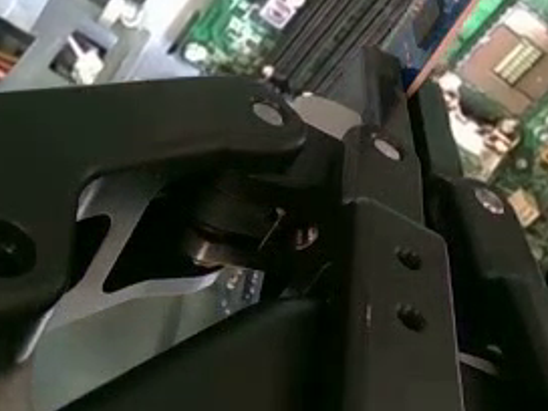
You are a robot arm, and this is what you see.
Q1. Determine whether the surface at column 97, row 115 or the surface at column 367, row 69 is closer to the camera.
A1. the surface at column 97, row 115

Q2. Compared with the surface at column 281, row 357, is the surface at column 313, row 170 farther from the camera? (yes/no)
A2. yes

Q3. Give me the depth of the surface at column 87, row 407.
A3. 2.7 inches

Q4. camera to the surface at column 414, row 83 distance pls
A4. 5.8 inches

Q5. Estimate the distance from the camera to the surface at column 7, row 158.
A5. 3.2 inches

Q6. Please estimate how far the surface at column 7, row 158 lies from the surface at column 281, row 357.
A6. 1.3 inches

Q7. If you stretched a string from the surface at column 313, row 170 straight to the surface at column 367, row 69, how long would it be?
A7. 1.7 inches

